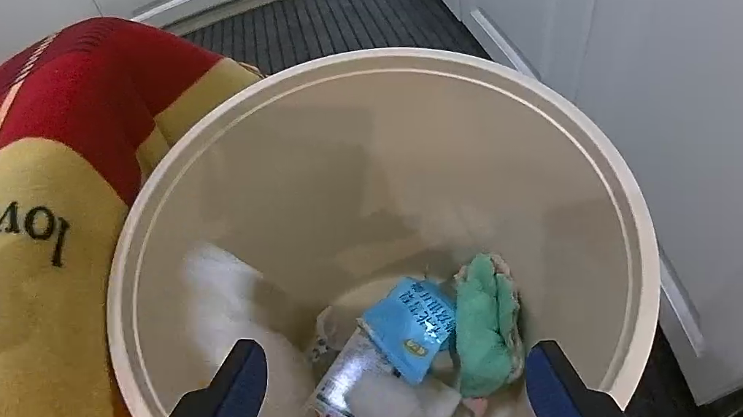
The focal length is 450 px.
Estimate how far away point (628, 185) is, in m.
0.193
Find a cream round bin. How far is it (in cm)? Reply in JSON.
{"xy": [640, 241], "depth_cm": 17.6}
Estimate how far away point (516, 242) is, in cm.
32.6
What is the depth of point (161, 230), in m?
0.230
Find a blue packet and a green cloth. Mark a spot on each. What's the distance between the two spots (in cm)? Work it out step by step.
Blue packet: pixel (411, 324), depth ~ 37.1 cm
Green cloth: pixel (484, 328), depth ~ 35.2 cm
Difference in the image plane ~ 5.8 cm
Depth difference = 37.1 - 35.2 = 1.9 cm
Total distance = sqrt(difference in the image plane**2 + depth difference**2) = sqrt(5.8**2 + 1.9**2) = 6.1 cm
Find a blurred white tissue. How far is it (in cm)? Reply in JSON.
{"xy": [393, 411], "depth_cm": 33.2}
